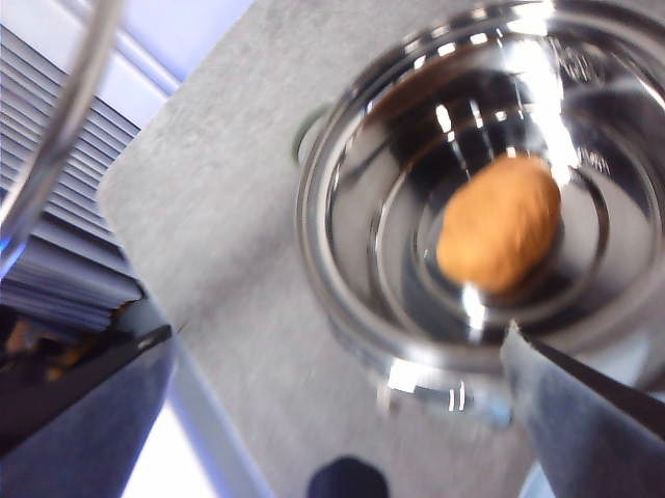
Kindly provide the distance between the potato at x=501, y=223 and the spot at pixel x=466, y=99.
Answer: 11.8 centimeters
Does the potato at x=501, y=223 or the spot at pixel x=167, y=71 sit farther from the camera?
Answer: the spot at pixel x=167, y=71
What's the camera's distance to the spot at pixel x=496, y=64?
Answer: 31.8 centimeters
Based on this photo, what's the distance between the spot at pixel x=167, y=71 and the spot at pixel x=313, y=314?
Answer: 116.2 centimeters
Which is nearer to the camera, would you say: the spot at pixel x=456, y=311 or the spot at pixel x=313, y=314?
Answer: the spot at pixel x=456, y=311
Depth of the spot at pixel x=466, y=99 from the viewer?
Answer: 34.5 centimeters
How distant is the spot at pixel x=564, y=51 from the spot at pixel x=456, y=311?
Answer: 18.0 centimeters
